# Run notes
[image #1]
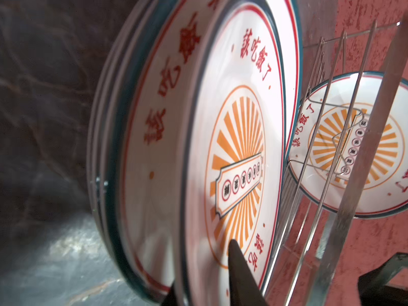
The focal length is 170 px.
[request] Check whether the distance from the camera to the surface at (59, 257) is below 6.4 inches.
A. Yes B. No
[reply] A
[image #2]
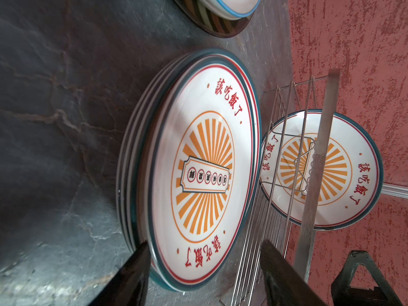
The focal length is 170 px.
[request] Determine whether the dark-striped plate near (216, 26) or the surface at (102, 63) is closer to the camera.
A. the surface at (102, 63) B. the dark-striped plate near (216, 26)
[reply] A
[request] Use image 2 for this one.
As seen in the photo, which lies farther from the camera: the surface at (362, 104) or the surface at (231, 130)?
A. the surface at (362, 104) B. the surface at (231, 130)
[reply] A
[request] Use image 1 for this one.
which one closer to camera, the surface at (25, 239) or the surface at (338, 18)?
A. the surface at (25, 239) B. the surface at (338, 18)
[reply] A
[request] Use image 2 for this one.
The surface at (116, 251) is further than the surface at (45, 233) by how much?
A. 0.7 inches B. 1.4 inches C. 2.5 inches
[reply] B
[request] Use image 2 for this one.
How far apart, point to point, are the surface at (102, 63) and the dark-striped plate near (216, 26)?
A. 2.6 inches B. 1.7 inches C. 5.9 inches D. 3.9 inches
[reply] D
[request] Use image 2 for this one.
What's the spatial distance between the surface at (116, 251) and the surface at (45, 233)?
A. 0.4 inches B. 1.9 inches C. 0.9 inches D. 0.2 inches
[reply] B
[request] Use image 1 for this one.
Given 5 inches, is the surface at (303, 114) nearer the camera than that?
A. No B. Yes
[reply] A
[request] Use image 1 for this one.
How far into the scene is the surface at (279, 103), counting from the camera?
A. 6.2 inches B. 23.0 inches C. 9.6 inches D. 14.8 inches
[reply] A
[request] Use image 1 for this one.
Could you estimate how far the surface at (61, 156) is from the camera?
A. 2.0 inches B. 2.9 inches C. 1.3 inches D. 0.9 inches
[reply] B
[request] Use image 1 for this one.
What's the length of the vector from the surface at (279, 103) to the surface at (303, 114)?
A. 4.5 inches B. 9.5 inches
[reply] A
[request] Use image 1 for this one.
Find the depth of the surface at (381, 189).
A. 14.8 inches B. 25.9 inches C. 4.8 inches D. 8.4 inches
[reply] D
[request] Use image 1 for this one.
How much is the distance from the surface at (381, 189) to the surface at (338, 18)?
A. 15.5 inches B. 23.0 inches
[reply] A
